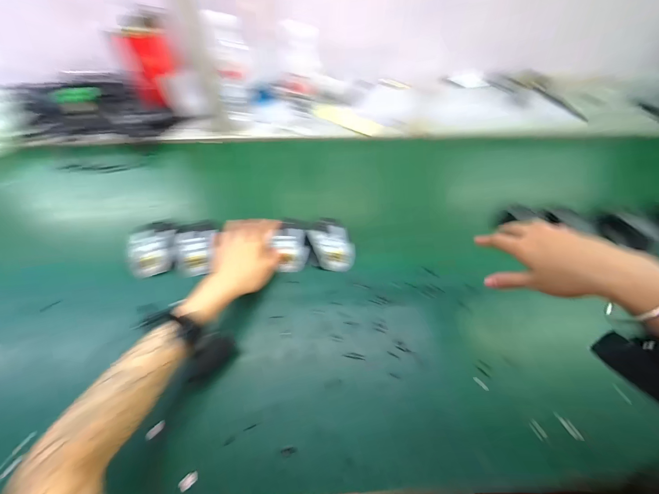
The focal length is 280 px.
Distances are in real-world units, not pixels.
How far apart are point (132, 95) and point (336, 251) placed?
0.724 meters

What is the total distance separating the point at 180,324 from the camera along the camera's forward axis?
344 mm

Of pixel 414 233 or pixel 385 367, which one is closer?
pixel 385 367

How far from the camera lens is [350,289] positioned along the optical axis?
478mm

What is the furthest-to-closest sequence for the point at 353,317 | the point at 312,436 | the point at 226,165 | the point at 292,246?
the point at 226,165
the point at 292,246
the point at 353,317
the point at 312,436

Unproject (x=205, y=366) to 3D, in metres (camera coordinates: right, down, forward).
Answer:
(-0.178, 0.172, 0.407)

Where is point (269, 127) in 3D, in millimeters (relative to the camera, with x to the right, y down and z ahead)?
(-164, -326, 773)

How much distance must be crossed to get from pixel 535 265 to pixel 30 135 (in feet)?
3.488

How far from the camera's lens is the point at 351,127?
782 millimetres

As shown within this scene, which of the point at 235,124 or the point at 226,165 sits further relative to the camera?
the point at 226,165

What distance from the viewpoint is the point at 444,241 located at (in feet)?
1.993

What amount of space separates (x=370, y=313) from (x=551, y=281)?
0.239 metres

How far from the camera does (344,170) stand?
79.4 centimetres

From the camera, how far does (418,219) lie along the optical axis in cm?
65.5

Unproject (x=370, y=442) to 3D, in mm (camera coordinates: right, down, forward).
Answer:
(53, 249, 360)

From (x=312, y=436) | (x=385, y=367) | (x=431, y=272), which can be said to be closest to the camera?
(x=312, y=436)

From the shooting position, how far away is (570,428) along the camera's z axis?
35.9 cm

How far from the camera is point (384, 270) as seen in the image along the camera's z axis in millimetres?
759

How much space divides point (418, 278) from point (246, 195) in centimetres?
56.4

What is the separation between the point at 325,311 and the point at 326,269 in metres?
0.077

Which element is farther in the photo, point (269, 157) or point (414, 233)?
point (269, 157)

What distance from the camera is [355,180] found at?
30.70 inches

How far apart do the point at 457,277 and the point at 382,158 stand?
13.28 inches
